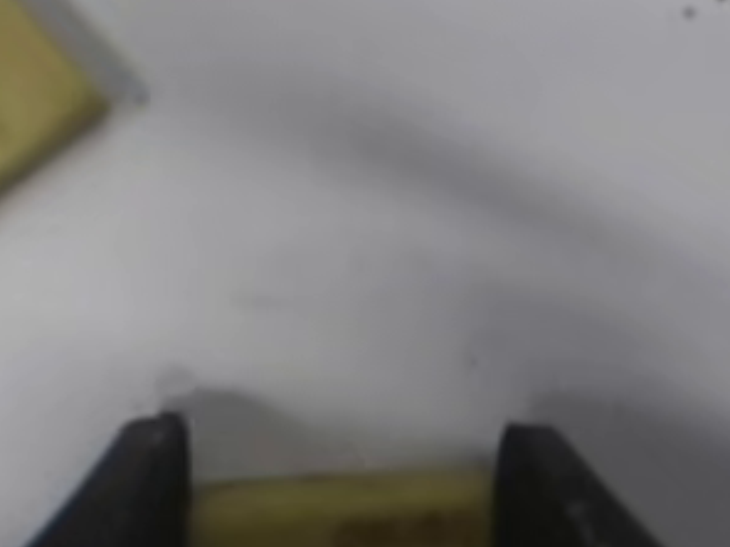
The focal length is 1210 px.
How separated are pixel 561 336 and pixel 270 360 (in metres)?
0.030

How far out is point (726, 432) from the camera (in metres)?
0.128

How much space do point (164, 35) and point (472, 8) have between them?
31mm

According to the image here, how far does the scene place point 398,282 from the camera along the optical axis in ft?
0.401

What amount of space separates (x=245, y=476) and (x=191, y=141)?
0.111 ft

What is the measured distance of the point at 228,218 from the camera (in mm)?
120

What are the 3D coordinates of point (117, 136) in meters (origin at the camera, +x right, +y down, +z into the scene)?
(-0.024, -0.013, 0.118)

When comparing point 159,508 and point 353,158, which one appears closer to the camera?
point 159,508

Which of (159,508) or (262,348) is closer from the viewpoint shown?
(159,508)

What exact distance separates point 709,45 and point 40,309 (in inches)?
2.86

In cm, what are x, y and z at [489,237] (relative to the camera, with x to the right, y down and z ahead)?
(1.3, -0.4, 12.3)

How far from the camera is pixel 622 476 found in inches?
4.99

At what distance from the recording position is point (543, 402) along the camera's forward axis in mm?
125

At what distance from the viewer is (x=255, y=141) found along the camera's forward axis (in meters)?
0.120

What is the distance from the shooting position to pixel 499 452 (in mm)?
120

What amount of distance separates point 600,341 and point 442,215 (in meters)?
0.021

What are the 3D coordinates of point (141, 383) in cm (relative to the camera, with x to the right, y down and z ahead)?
(-2.2, 1.1, 12.0)

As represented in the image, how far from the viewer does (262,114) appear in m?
0.120

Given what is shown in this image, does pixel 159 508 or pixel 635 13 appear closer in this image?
pixel 159 508

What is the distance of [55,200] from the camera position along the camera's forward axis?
4.63 inches

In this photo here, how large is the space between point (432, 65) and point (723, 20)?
30 millimetres
